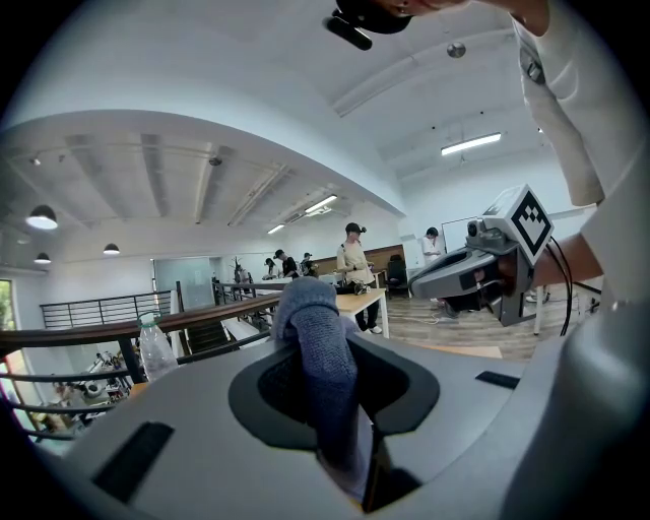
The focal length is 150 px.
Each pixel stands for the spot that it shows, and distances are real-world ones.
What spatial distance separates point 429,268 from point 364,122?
310.5 cm

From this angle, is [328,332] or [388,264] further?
[388,264]

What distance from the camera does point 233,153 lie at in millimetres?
2201

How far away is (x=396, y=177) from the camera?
11.611 feet

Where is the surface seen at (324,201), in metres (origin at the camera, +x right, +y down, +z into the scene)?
(-0.031, -1.520, 3.899)

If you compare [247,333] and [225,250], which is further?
[225,250]

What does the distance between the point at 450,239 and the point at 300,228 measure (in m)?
4.844

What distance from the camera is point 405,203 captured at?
147.72 inches

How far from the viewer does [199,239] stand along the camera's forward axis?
14.976 feet

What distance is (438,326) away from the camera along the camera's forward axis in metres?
1.873

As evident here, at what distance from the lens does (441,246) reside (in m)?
3.253

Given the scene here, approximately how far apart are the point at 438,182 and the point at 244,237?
6.207 metres

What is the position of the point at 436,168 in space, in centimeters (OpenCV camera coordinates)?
(279.8, -231.1, 305.3)

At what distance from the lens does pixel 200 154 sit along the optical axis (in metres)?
1.794

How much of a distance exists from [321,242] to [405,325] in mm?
4117

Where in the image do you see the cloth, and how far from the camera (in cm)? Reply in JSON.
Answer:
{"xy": [317, 355], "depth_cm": 6.7}

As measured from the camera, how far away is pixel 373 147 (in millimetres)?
2634

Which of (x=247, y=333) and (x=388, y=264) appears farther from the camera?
(x=388, y=264)
